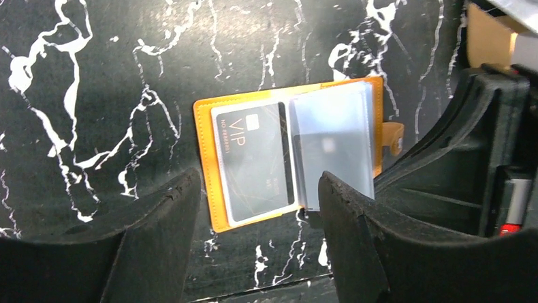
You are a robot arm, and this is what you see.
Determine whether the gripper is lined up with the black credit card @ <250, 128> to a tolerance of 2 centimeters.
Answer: nope
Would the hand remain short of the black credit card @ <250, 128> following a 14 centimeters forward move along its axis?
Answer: nope
